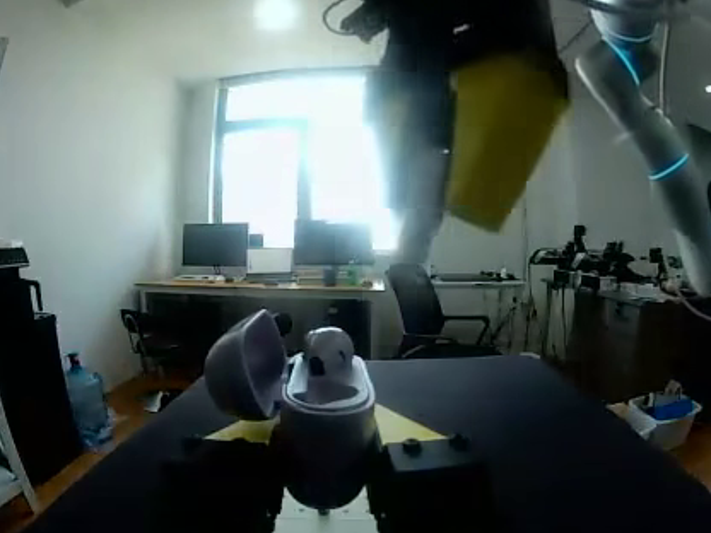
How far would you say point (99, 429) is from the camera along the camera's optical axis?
1320 mm

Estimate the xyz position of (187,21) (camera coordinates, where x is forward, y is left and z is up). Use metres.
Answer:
(1.807, 1.085, 1.666)

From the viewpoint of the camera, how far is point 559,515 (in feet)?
0.766

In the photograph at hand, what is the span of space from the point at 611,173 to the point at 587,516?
259.8cm

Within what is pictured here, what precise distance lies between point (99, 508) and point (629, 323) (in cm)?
199.0

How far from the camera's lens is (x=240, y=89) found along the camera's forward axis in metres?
2.756

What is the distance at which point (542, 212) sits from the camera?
105.08 inches

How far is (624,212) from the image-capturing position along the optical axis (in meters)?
1.968

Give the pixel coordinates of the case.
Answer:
(325,410)

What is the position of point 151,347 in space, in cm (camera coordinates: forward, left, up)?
(177.9, 115.7, -46.5)

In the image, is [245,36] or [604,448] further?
[245,36]

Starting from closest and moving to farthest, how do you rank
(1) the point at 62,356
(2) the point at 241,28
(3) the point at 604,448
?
1. (3) the point at 604,448
2. (1) the point at 62,356
3. (2) the point at 241,28

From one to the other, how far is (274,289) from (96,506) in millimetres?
1914

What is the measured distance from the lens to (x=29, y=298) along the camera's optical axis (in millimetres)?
1043

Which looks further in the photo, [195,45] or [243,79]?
[243,79]

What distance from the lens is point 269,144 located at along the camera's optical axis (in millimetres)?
2778

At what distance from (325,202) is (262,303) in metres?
0.933

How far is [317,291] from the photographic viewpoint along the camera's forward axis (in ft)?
6.842
